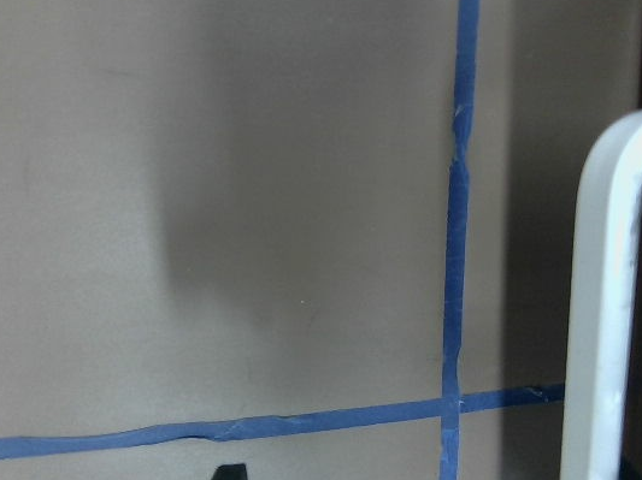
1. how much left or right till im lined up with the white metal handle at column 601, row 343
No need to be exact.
0.05 m right.
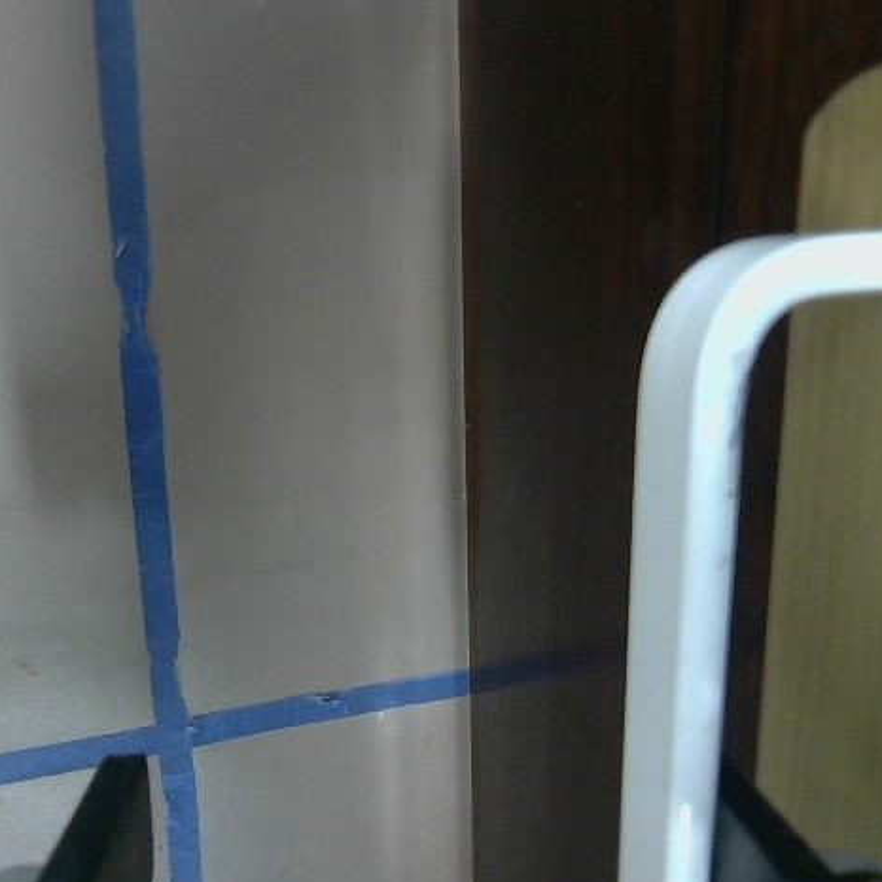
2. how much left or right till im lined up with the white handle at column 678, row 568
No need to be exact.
0.04 m right.
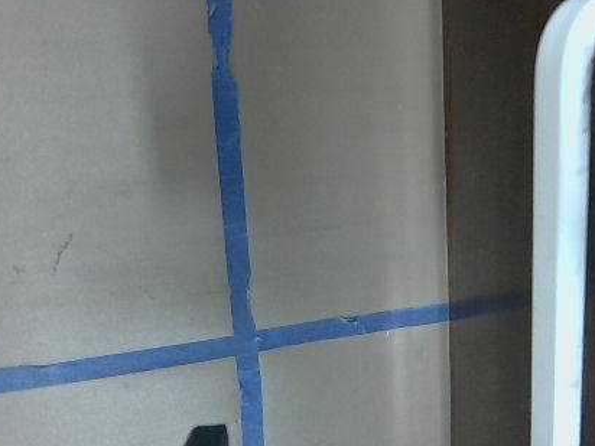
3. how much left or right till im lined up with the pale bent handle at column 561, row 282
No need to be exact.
0.03 m right.
